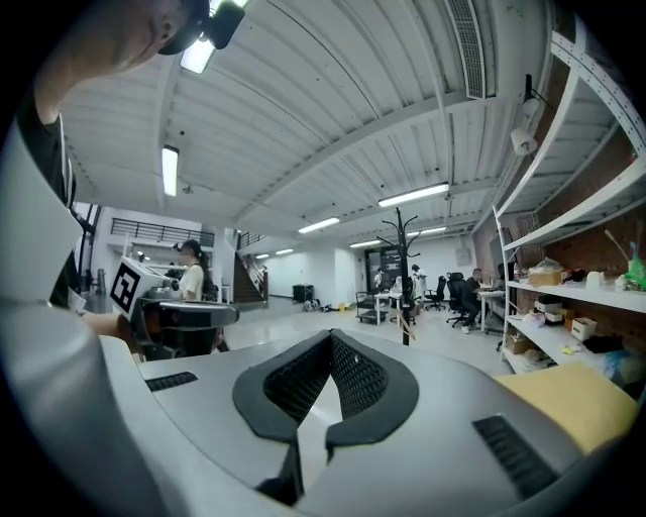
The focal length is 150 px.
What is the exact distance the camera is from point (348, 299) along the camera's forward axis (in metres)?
5.728

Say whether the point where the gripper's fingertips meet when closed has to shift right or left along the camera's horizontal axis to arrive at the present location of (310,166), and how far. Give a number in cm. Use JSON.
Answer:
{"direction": "left", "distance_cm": 26.6}

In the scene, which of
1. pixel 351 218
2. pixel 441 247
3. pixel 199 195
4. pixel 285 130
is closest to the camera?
pixel 285 130

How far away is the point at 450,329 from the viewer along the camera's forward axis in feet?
8.210

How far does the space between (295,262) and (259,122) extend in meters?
5.393

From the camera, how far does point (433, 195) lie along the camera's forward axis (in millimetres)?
2606

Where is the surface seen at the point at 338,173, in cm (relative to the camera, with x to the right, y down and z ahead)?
(14.1, -139.5, 233.6)

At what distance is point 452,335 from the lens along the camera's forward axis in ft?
7.271

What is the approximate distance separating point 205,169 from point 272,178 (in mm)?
1139

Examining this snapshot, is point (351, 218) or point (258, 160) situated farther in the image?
point (351, 218)

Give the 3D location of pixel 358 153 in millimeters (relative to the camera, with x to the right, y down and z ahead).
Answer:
(408, -1471, 1907)

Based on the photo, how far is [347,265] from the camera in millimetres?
5900

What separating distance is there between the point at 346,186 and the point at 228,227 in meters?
3.301

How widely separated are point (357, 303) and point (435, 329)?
1.970m

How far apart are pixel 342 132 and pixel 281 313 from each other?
510.0 cm

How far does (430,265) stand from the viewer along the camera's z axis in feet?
17.126

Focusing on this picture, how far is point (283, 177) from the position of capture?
2.341 m

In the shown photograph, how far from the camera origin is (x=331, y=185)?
2691 millimetres

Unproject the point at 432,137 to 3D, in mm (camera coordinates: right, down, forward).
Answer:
(1327, -1549, 1442)

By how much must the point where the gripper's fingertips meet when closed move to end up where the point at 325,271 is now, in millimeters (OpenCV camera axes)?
(-165, 475, 5578)

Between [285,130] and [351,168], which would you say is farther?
[351,168]

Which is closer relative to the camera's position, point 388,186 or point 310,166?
point 310,166

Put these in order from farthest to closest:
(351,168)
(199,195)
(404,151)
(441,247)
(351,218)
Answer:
(441,247), (351,218), (199,195), (351,168), (404,151)

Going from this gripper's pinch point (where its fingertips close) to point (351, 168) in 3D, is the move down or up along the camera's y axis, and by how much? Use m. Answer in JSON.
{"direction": "up", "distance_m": 1.450}

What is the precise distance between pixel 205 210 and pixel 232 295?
3.517m

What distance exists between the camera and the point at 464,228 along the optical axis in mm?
4208

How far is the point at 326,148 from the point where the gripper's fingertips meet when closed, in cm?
219.8
